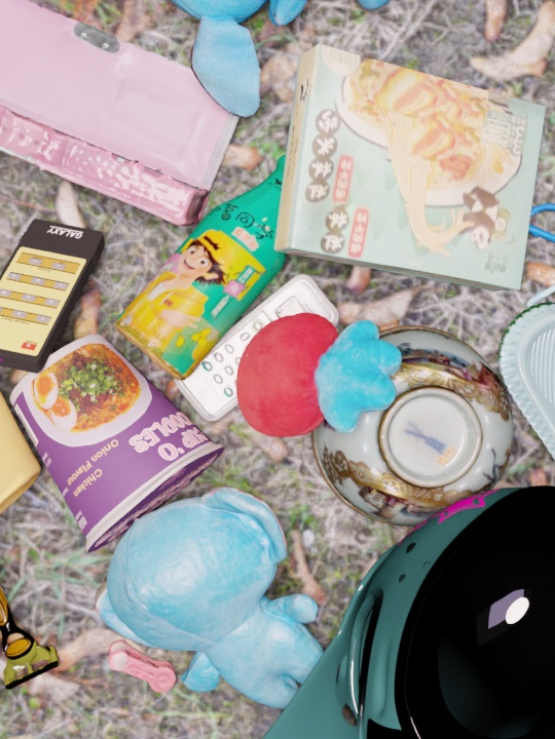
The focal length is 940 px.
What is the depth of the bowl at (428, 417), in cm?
70.4
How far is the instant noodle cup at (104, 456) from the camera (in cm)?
67.8
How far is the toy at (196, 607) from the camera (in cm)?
68.9
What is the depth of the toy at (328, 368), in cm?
67.5
